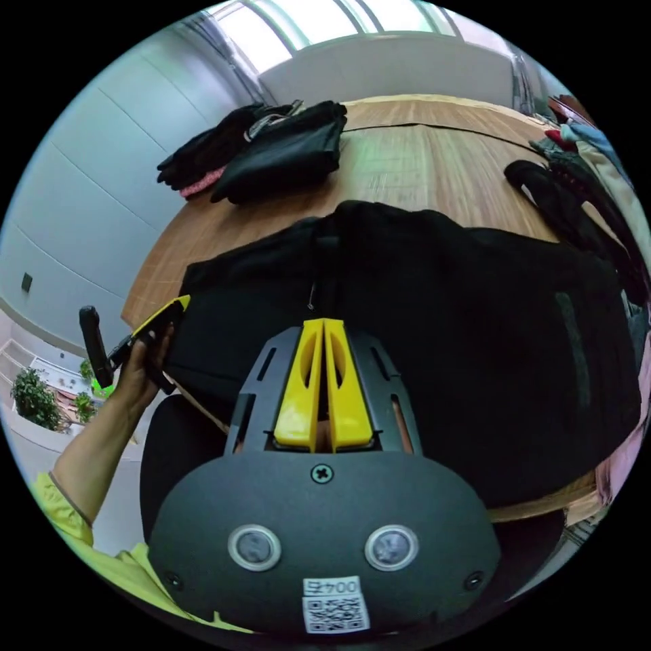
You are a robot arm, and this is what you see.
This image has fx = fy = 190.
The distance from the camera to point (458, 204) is 19.6cm.
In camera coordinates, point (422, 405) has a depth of 13.1cm.
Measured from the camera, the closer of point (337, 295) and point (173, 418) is point (337, 295).
